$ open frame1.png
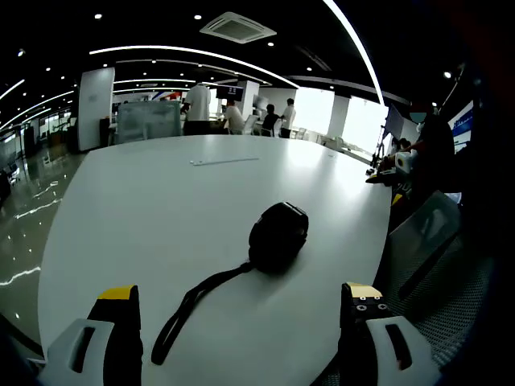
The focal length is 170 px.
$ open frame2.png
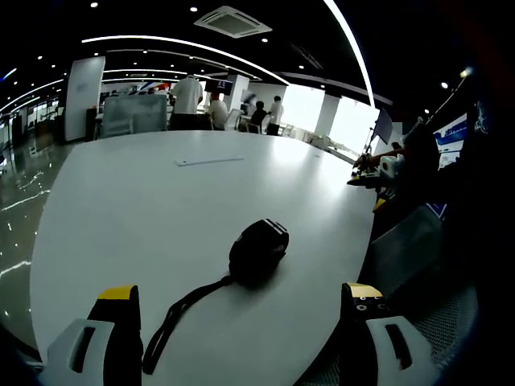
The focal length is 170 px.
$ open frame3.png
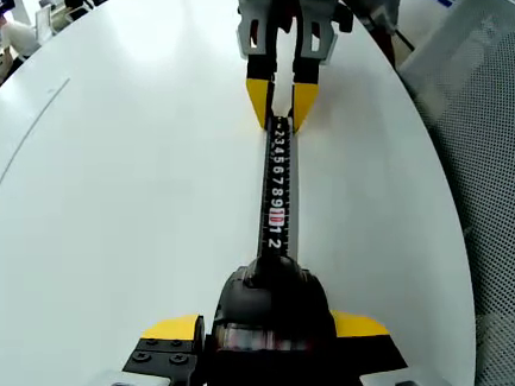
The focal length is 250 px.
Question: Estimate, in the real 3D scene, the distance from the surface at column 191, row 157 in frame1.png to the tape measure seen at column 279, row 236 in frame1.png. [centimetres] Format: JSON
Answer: {"answer_cm": 54.0}

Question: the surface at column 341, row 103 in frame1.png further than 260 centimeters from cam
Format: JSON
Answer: {"answer": true}

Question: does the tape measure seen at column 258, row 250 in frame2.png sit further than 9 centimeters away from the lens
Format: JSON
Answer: {"answer": true}

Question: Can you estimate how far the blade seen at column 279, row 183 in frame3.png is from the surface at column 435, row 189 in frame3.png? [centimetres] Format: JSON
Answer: {"answer_cm": 14.6}

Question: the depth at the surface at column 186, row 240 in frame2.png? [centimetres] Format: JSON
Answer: {"answer_cm": 27.5}

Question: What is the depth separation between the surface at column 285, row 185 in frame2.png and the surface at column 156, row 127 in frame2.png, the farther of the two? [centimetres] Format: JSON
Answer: {"answer_cm": 34.8}

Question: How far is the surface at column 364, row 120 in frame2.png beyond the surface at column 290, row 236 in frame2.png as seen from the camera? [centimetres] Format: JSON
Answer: {"answer_cm": 371.5}

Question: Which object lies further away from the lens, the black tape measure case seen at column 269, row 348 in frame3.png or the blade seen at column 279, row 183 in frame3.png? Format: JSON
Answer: {"answer": "blade"}

